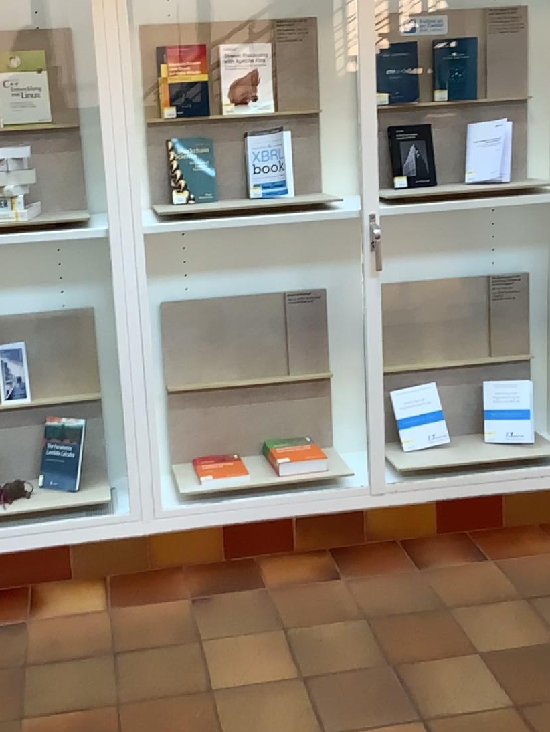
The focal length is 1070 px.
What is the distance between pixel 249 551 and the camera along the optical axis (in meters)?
3.64

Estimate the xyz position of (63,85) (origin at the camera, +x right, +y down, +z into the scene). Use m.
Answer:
(-0.69, -0.92, 3.41)

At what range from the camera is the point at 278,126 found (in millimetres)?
3635

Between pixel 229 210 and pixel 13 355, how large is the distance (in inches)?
36.1

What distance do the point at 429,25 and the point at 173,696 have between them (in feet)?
7.71

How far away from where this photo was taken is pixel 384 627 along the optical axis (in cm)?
317

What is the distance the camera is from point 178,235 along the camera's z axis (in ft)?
12.1

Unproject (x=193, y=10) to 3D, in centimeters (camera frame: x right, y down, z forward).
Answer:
(-27, -120, 351)

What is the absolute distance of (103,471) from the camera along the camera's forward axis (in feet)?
12.2

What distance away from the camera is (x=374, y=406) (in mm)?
3860

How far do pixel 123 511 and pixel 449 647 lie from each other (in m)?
1.17

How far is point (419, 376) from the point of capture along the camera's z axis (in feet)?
13.0

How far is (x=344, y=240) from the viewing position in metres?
3.85

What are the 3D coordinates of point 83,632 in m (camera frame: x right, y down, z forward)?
(-0.57, 0.79, 3.21)

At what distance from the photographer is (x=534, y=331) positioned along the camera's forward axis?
401 cm

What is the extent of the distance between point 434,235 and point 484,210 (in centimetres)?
21
